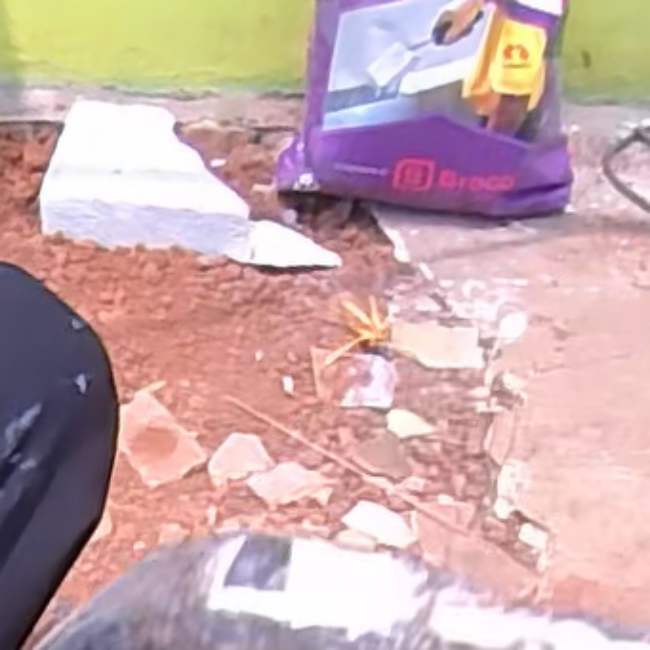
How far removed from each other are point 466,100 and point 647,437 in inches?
15.20

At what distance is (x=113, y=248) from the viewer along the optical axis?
122.8cm

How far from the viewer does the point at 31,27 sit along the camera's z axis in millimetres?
1416

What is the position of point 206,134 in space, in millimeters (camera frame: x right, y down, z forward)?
(-154, -247, 1458)

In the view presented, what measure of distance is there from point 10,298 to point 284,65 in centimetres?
103.3

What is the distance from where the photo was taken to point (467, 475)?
39.48 inches

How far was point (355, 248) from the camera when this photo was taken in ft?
4.20

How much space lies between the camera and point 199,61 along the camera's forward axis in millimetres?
1436

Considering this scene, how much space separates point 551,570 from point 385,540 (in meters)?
0.13

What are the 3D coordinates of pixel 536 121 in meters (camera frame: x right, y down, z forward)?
(0.224, -0.219, 1.235)

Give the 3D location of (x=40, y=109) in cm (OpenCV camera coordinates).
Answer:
(-36.2, -27.4, 141.7)

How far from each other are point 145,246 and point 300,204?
0.686ft

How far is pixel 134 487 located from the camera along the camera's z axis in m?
0.96

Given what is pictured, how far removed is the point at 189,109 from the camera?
1.46 m

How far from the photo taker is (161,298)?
3.900 ft

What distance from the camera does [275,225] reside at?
50.78 inches

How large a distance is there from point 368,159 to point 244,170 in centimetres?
24.8

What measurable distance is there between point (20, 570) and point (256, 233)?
842 mm
